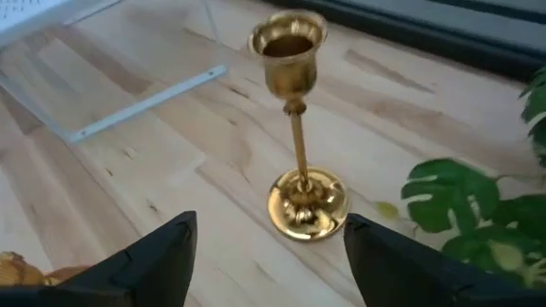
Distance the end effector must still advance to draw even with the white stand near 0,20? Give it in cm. 20.2
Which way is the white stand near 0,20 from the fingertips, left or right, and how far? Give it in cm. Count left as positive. +22.4
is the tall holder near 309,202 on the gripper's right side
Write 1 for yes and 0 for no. 1
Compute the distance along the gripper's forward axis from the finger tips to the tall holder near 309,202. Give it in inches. 5.2
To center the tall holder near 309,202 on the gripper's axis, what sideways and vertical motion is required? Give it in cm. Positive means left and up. [-4.4, -5.6]
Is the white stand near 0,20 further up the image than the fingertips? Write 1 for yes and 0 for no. 1
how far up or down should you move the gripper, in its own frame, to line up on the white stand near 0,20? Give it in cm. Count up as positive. +8.7
